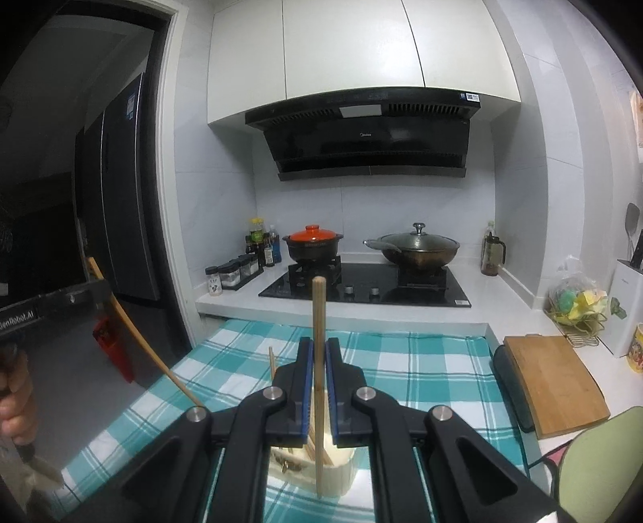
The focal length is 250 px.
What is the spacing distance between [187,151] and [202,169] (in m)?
0.114

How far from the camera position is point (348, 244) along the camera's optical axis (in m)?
1.251

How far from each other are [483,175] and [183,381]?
1.419m

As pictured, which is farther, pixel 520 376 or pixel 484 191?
pixel 484 191

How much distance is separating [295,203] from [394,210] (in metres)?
0.503

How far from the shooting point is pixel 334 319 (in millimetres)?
715

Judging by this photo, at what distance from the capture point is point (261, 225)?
1.257 m

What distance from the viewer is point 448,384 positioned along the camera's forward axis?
0.457 m

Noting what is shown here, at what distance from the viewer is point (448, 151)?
33.79 inches

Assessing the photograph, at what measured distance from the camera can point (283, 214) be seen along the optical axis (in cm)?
129.8

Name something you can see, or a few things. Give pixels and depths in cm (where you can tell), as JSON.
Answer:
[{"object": "light wooden chopstick", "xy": [318, 322]}, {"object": "wooden cutting board", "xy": [555, 382]}, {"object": "orange-lidded pot", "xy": [314, 243], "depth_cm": 93.2}, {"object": "black hob", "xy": [362, 286], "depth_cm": 91.0}, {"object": "lidded wok", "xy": [418, 248], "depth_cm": 78.2}]

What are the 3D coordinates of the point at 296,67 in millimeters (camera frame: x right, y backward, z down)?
(-89, -714, -731)

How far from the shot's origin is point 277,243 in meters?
1.291

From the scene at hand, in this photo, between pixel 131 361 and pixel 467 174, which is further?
pixel 131 361

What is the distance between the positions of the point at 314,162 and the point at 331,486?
1.135 metres

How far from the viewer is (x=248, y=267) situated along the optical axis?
1074mm

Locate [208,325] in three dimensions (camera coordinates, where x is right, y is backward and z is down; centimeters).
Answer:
(-45.7, -90.3, 25.3)
